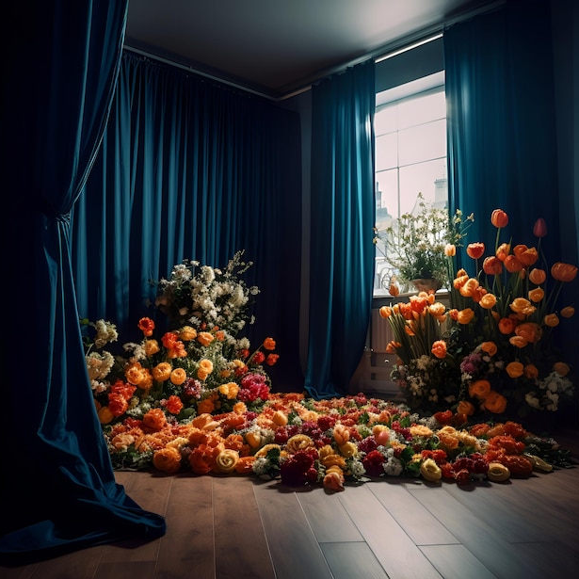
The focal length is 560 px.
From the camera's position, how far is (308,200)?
203 inches

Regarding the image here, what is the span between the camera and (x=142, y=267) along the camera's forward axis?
4.02 meters

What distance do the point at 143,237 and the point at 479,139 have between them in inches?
95.0

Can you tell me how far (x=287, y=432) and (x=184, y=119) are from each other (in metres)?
2.90

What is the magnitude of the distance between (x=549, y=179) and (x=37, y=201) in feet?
9.63

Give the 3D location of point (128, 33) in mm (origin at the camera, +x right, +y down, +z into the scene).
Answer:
(-1193, -1898, 4136)

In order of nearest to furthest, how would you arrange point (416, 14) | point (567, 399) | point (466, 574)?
point (466, 574) < point (567, 399) < point (416, 14)

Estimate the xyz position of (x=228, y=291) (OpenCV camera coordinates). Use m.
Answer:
(-0.43, 0.01, 3.93)

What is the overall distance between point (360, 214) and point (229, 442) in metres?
2.47

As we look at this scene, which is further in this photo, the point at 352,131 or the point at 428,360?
the point at 352,131

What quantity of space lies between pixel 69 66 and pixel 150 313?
94.4 inches

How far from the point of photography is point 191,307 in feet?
12.4

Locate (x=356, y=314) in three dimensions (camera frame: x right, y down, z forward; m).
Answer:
(0.53, 0.20, 4.44)

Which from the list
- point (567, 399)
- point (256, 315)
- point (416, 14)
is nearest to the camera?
point (567, 399)

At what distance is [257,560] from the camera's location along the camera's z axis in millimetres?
1450

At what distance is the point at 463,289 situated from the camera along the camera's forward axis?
3216 mm

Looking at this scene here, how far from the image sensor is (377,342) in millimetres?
4397

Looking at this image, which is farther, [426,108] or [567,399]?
[426,108]

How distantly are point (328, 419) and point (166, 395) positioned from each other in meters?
1.25

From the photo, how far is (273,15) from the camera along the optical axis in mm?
3892

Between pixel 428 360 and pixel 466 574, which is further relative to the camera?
pixel 428 360

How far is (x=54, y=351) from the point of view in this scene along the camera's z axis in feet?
5.99

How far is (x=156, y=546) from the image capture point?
154 centimetres
